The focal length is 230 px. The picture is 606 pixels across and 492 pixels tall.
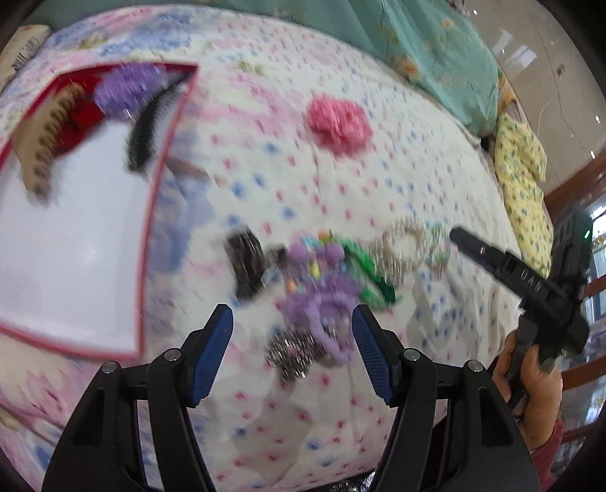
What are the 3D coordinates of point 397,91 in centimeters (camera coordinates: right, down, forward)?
(24.4, -36.3, 41.1)

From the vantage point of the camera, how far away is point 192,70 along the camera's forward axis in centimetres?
18.8

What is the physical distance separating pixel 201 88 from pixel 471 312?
1.419 ft

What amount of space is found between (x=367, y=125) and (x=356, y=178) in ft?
0.282

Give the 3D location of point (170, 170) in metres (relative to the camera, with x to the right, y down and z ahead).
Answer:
(-0.104, -0.067, 0.173)

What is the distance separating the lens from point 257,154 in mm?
212

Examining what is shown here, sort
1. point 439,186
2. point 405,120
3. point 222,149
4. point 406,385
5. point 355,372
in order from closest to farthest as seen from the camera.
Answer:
point 406,385
point 355,372
point 222,149
point 439,186
point 405,120

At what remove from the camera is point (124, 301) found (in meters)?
0.128

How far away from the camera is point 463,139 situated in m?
0.526

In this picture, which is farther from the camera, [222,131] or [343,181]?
[343,181]

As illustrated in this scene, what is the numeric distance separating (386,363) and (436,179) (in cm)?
34.3

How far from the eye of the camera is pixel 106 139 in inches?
5.94

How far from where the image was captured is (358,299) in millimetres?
194

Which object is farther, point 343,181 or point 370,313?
point 343,181

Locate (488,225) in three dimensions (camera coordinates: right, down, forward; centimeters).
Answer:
(38.5, -4.5, 33.7)

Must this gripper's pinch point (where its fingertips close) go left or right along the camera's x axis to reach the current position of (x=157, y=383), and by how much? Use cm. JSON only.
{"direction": "left", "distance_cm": 4.2}

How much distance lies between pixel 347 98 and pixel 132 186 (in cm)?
33.8

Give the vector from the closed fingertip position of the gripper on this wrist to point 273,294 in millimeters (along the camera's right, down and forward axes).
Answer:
(-14, 1, 49)

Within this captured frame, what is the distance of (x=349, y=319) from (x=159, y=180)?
190mm

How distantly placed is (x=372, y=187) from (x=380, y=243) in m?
0.070

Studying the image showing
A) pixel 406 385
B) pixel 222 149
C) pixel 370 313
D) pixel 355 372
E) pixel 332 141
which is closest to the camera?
pixel 406 385

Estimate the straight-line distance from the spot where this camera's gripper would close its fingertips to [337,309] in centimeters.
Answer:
6.4

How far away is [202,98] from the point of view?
0.681ft

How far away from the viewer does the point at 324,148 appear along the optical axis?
255mm

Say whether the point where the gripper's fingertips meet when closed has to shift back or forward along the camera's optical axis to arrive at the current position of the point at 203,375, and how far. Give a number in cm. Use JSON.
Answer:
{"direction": "back", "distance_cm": 5.9}

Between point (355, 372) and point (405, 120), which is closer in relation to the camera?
point (355, 372)

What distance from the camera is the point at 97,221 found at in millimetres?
133
